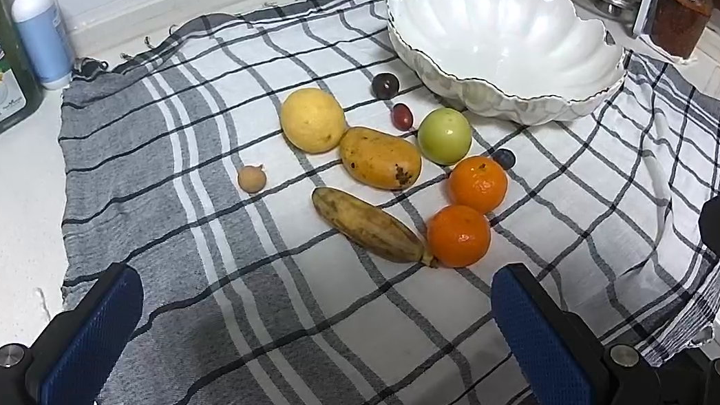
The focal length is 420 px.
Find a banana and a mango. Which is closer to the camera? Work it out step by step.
Banana: pixel (368, 226), depth ≈ 29.3 cm
Mango: pixel (380, 157), depth ≈ 32.8 cm
Depths: 29.3 < 32.8
Closer to the camera: banana
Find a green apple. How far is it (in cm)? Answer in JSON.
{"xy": [444, 136], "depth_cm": 34.3}
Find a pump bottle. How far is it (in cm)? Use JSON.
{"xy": [40, 36], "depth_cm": 43.1}
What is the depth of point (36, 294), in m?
0.28
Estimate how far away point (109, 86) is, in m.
0.46
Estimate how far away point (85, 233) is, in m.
0.32
